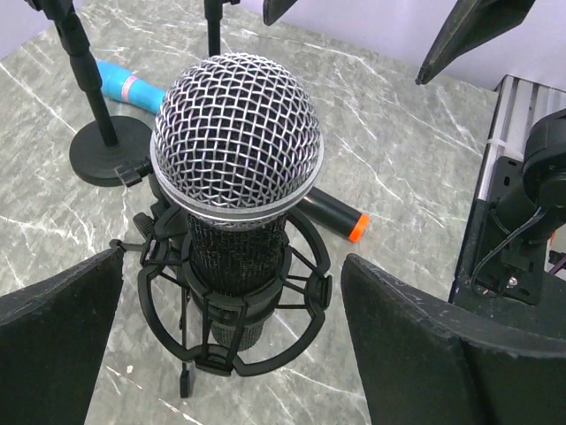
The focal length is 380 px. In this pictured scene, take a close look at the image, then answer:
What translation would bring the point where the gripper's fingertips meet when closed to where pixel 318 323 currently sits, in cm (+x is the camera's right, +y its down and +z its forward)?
(3.8, 3.6, 4.2)

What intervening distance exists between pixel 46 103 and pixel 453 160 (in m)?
0.570

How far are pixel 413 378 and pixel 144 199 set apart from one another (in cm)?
41.1

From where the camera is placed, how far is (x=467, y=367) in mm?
68

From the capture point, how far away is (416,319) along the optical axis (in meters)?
0.088

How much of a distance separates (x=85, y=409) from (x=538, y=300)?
1.494 feet

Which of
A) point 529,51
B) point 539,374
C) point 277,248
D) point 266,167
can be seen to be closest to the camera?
point 539,374

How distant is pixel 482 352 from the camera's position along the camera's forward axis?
0.064 meters

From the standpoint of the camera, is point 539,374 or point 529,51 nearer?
point 539,374

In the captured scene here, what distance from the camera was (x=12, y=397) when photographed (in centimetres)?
7.5

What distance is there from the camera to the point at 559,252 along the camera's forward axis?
1.542ft

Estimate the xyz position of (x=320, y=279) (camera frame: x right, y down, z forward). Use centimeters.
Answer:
(1.9, 3.4, 19.8)

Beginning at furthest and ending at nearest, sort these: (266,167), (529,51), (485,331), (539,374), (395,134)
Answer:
(529,51) → (395,134) → (266,167) → (485,331) → (539,374)

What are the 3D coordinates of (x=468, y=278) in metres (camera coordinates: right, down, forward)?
(0.202, 0.072, 0.437)

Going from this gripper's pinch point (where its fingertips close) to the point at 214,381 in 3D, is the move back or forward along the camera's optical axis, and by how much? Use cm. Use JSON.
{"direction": "forward", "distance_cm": 20.1}

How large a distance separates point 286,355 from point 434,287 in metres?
0.295

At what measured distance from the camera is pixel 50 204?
0.427 m

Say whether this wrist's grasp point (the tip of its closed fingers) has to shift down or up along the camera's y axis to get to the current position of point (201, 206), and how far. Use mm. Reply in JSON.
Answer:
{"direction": "up", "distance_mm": 20}

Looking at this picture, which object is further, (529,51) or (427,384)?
(529,51)

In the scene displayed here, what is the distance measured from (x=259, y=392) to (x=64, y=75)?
52.1 centimetres

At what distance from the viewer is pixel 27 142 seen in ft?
1.543

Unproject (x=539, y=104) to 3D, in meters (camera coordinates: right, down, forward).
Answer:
(0.383, -0.162, 0.609)

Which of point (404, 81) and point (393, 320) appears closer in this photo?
point (393, 320)

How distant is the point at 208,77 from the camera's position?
0.110 metres

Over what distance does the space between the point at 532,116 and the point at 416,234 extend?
0.980 feet

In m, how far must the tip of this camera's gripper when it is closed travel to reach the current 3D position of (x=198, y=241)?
0.015

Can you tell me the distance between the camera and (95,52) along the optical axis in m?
0.580
